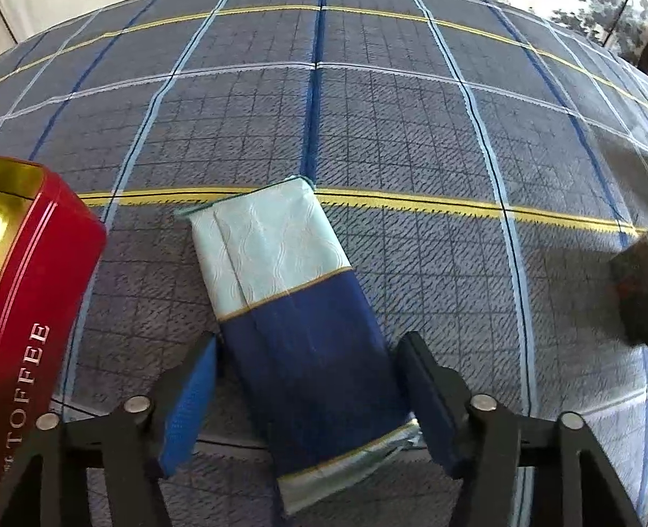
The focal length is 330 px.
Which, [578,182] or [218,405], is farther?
[578,182]

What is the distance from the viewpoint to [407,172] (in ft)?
0.519

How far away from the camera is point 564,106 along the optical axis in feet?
0.657

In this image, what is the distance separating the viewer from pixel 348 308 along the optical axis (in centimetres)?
11.2

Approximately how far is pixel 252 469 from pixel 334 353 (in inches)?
2.19

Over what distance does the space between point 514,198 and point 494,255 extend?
0.135ft

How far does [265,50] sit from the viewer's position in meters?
0.201

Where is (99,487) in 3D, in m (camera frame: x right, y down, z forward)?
(-0.094, 0.097, 0.092)

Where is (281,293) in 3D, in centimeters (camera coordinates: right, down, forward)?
(-1.5, 1.1, 11.3)

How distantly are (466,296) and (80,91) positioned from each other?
1.016 feet

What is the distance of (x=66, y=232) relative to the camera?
108mm

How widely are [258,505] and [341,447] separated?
0.142 feet

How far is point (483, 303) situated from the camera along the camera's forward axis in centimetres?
13.3

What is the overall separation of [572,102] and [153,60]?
359 mm

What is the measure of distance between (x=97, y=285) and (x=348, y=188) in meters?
0.129

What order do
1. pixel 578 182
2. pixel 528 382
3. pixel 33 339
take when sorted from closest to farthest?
pixel 33 339 → pixel 528 382 → pixel 578 182

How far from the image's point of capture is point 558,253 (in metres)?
0.144

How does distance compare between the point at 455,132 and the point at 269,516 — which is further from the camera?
the point at 455,132

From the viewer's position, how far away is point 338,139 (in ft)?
0.542

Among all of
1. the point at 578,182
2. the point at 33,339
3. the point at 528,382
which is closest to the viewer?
the point at 33,339

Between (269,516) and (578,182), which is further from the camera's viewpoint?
(578,182)

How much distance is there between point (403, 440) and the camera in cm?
9.7

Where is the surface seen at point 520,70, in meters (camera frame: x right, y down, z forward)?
(0.175, -0.166, 0.215)
